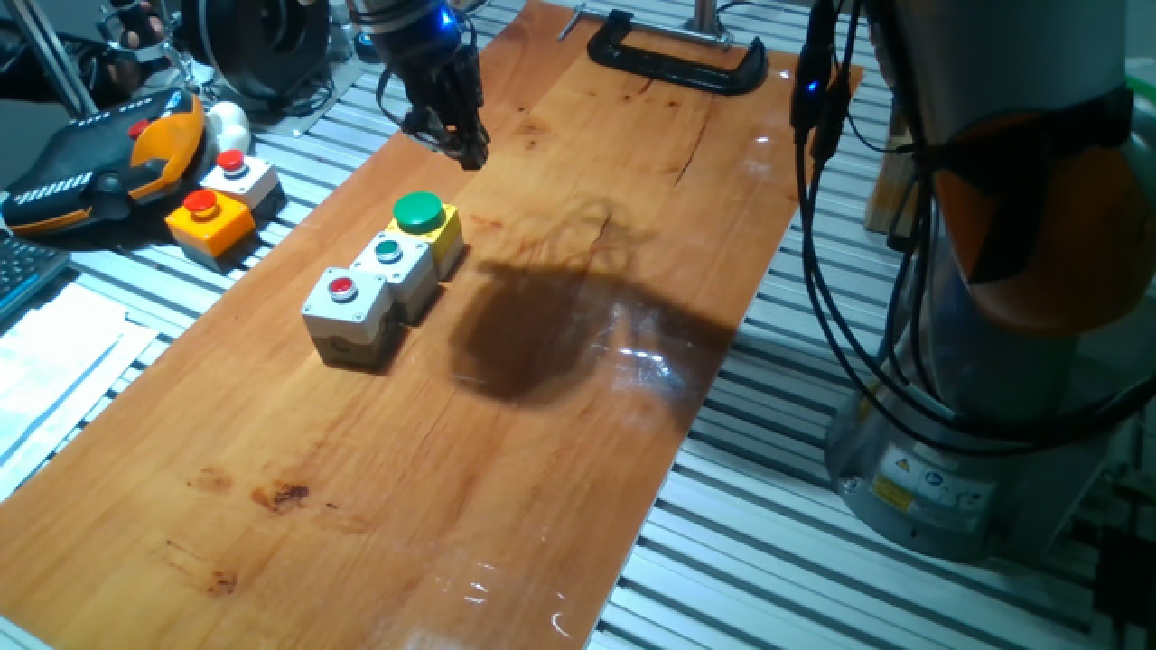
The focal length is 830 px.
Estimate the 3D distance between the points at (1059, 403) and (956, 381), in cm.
7.8
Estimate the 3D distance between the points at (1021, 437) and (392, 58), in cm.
60.9
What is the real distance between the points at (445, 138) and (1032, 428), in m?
0.557
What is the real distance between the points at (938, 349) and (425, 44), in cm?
49.9
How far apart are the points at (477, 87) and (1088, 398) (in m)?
0.606
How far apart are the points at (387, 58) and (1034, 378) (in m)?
0.597
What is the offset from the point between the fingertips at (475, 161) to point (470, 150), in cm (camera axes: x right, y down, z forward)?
-0.2, -0.5, -2.8
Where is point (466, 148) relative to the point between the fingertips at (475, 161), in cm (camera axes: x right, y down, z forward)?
-0.5, -0.7, -3.0
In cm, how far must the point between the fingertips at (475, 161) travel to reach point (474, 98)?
6.3
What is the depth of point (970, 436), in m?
0.666
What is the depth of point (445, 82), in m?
0.757
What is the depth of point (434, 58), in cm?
72.6
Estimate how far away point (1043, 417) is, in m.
0.650
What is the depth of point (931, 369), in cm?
67.5
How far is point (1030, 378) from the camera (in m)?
0.648
